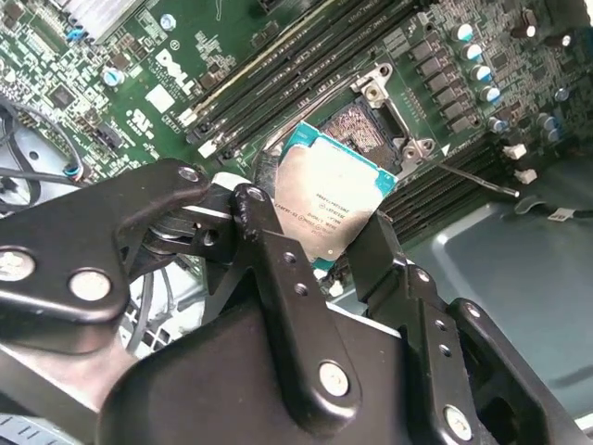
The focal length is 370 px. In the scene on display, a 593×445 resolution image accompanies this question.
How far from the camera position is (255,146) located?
0.237 m

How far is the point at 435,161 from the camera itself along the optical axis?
0.245 meters

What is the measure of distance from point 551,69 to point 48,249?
0.272m

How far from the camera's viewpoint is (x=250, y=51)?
0.211 meters

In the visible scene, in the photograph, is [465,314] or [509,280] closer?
[465,314]

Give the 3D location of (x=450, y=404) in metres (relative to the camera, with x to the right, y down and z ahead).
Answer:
(0.030, 0.035, 0.069)

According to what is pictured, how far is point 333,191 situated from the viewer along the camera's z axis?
14.2 cm

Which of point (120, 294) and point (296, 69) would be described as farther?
point (296, 69)

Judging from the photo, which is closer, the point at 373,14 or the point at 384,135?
the point at 373,14

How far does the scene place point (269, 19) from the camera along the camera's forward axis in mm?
203

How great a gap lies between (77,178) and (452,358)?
0.228 m

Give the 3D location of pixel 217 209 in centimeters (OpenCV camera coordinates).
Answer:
(-2.2, -0.3, 10.6)

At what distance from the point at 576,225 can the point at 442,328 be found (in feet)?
0.561

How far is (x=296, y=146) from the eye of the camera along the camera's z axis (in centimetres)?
13.5

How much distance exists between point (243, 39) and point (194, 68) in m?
0.033

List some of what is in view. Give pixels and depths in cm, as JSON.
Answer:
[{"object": "cpu", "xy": [333, 198], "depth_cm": 14.4}, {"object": "socket", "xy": [366, 125], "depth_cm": 22.8}]

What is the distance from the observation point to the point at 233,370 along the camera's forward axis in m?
0.061

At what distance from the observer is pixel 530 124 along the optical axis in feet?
0.774
